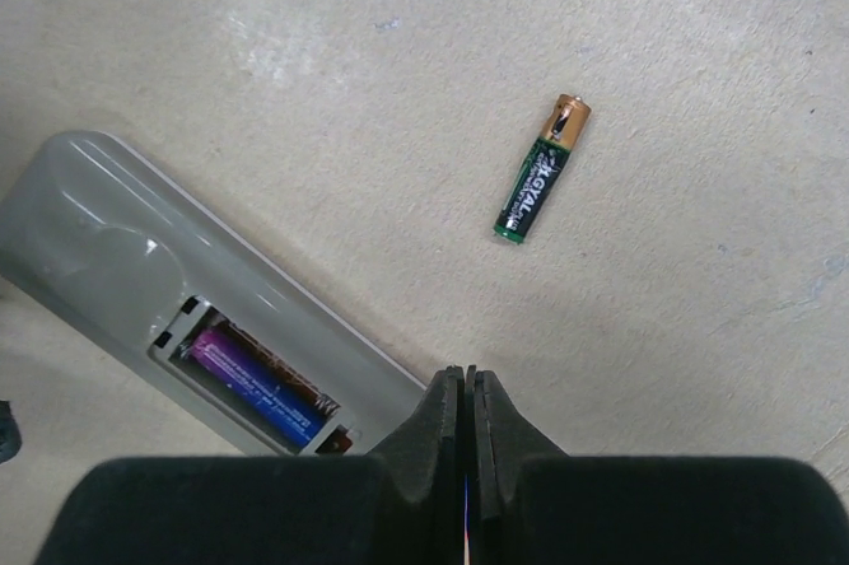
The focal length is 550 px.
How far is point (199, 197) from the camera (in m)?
0.162
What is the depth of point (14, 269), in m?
0.147
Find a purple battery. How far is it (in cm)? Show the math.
Position in the image: (215, 351)
Edges: (197, 336), (315, 435)
Apparent span = √((315 − 197)² + (435 − 336)²) = 154 px
Actual span ≈ 4.3 cm
Distance = focal length × actual span / apparent span = 550 × 4.3 / 154 = 15.4 cm
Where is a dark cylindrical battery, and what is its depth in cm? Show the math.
Position in the image: (549, 154)
Edges: (504, 237), (580, 99)
Apparent span = √((580 − 504)² + (237 − 99)²) = 158 px
Actual span ≈ 4.3 cm
Distance = focal length × actual span / apparent span = 550 × 4.3 / 158 = 15.0 cm
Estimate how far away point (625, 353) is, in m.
0.174
